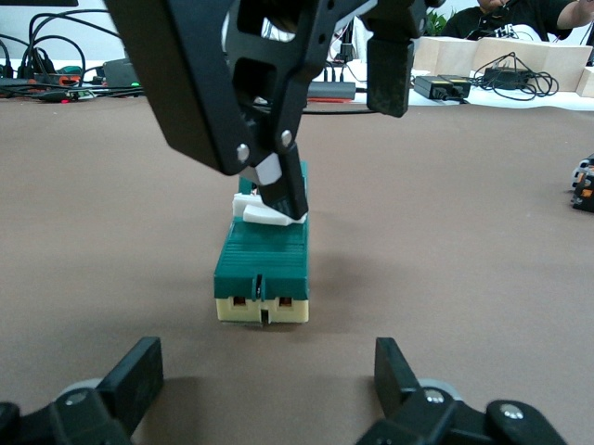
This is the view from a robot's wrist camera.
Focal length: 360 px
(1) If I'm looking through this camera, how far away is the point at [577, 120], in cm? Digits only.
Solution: 53.7
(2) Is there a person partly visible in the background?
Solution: Yes, part of a person in a dark top can be seen at the top right.
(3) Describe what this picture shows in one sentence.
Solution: A black robot gripper reaches down to a green and cream plastic connector-like object with a white part on top, on a brownish table with cables and equipment behind it.
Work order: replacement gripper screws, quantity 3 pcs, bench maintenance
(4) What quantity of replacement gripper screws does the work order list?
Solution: 3 pcs
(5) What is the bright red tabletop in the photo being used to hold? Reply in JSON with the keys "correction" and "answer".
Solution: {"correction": "The tabletop is brownish-grey, not bright red.", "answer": "It holds a block-shaped plastic object, with robot parts around it."}
